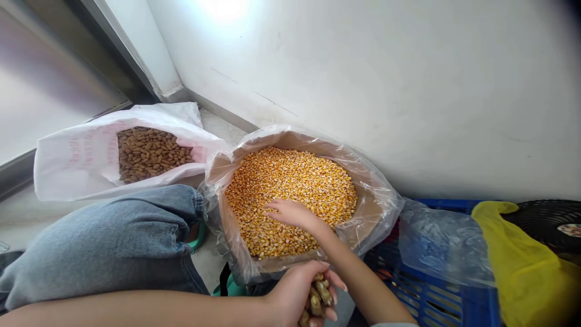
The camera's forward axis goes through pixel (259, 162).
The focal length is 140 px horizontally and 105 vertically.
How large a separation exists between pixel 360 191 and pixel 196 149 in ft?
2.007

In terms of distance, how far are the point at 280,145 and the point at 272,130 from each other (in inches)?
4.79

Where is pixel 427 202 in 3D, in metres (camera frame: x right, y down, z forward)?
(0.532, 0.168, 0.453)

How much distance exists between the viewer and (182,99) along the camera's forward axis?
0.678m

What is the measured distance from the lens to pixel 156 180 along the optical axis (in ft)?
1.326

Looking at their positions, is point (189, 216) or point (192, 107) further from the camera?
point (192, 107)

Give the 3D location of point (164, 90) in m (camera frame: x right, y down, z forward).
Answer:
(-0.383, -0.391, 0.582)

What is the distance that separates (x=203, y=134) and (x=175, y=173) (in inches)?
7.00

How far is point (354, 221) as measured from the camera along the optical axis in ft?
1.299

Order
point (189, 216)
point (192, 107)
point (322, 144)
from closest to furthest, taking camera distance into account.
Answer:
1. point (189, 216)
2. point (322, 144)
3. point (192, 107)

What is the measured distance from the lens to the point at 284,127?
41.8 centimetres

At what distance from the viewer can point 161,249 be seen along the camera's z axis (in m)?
0.180

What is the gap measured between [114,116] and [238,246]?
44.2 centimetres

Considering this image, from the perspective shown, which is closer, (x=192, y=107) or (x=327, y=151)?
(x=327, y=151)

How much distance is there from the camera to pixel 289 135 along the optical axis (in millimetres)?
425

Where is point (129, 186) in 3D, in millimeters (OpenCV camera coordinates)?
(-334, 83, 369)

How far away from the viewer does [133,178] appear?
493 mm

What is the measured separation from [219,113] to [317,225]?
720mm

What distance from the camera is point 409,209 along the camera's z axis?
41.8 cm

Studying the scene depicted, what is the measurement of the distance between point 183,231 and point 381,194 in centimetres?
52.5

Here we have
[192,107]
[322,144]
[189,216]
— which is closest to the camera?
[189,216]

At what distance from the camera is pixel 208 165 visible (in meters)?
0.358
